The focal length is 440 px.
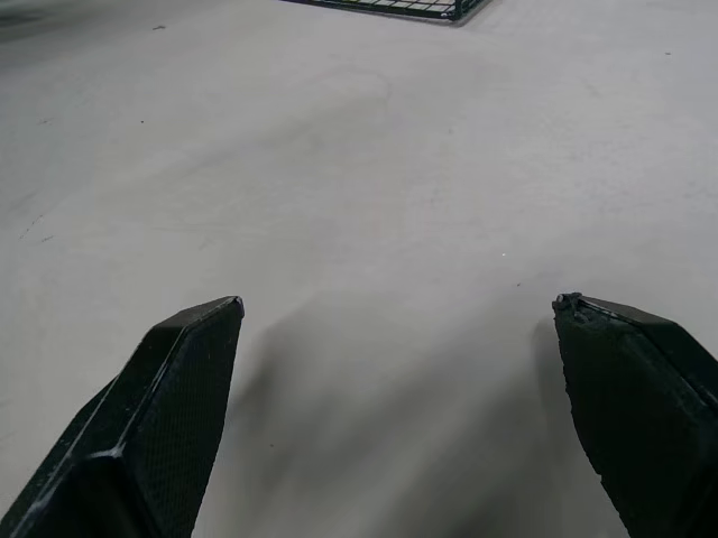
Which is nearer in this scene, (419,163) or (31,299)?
(31,299)

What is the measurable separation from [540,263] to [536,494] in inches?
2.60

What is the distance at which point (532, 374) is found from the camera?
108 mm

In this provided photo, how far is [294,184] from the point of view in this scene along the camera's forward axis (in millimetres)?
168

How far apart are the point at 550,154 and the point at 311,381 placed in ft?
0.41

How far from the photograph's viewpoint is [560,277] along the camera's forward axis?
127 mm

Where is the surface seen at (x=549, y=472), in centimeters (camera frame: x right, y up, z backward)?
(4.1, -4.3, -9.2)

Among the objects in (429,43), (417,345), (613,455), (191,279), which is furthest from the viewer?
(429,43)

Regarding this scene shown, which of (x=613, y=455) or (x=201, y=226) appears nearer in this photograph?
(x=613, y=455)

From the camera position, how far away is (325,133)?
0.19m

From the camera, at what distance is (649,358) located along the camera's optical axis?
0.07 metres

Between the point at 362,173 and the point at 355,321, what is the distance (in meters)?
0.07

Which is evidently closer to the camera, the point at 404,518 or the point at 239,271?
the point at 404,518

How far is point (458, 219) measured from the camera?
0.483 feet

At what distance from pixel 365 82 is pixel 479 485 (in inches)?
7.29

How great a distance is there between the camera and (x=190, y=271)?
142 millimetres

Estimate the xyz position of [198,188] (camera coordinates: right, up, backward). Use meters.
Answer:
(-0.060, 0.032, -0.173)

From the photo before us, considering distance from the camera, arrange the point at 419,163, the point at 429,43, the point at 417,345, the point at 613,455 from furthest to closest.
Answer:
1. the point at 429,43
2. the point at 419,163
3. the point at 417,345
4. the point at 613,455

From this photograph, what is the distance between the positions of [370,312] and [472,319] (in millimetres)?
28

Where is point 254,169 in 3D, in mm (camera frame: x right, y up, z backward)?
(-39, 40, -177)

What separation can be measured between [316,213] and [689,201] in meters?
0.12

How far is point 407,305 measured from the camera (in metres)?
0.13

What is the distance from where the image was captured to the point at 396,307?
0.12 metres
